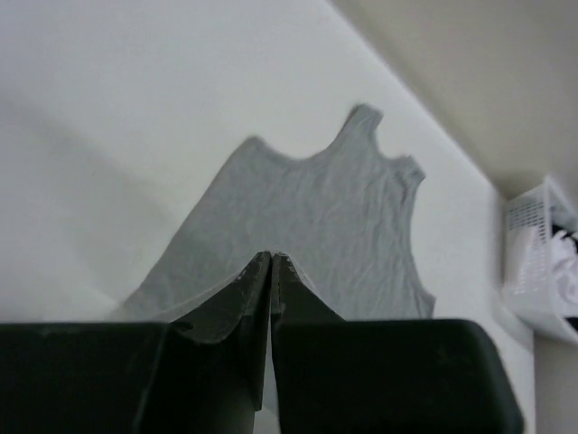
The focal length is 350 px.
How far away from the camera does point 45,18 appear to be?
1.105ft

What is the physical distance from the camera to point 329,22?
1.990 feet

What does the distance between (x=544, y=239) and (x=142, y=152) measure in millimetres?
794

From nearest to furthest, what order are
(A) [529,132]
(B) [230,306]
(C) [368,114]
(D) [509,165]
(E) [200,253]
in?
(B) [230,306], (E) [200,253], (C) [368,114], (A) [529,132], (D) [509,165]

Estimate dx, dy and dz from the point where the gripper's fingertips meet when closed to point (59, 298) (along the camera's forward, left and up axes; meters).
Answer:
(0.145, 0.184, -0.048)

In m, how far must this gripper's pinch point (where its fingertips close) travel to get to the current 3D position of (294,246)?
0.306

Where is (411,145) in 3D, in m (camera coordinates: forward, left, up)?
(0.676, -0.249, 0.148)

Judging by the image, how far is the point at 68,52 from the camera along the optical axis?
13.46 inches

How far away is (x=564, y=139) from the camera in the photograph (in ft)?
2.382

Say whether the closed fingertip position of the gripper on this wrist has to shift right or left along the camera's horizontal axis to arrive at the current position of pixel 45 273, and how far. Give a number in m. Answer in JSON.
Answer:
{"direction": "left", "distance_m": 0.194}

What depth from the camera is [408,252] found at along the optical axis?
59.5 cm

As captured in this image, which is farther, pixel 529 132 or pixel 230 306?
pixel 529 132

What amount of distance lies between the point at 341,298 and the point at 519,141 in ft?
1.954

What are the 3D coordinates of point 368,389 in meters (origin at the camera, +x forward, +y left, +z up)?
(0.029, -0.007, -0.014)

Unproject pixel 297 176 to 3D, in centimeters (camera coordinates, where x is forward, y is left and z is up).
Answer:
(48.4, -2.1, 6.2)

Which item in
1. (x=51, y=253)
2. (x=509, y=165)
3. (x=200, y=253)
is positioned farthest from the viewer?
(x=509, y=165)

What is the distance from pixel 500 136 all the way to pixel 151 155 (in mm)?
753

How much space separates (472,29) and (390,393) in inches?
29.62

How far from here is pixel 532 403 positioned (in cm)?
74.0

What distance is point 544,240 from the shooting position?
0.731m

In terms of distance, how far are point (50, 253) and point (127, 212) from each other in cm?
7.4

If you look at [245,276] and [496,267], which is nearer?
[245,276]

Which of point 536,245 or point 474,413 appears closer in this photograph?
point 474,413

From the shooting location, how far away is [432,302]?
0.606 metres

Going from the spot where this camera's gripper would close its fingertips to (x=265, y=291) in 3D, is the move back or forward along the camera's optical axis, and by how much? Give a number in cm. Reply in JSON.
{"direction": "back", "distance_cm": 4.8}

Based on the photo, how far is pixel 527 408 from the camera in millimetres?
724

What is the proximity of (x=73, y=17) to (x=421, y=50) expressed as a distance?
589 millimetres
